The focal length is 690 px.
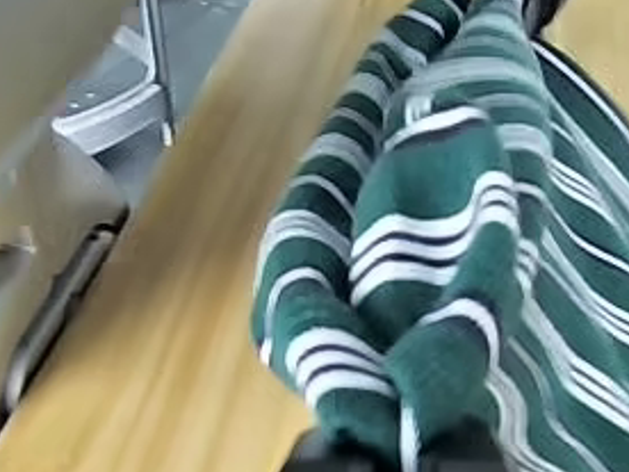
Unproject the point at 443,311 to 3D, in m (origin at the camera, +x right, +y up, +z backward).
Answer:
(0.017, -0.010, -0.090)

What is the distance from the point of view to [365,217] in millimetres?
112

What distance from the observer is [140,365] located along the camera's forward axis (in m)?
0.184

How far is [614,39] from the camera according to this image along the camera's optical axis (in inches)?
15.78

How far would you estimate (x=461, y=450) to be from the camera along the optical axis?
0.071 m

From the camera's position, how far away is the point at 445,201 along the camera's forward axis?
0.362 ft

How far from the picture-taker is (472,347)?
0.275 feet

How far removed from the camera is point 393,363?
82 mm

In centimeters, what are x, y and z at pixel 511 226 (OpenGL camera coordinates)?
(2.9, 0.1, -10.5)

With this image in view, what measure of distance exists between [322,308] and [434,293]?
0.016 meters

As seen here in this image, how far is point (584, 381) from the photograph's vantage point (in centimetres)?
19.2

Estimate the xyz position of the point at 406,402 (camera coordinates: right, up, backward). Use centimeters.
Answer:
(1.1, -1.9, -7.7)

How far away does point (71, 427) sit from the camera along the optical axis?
0.549 ft
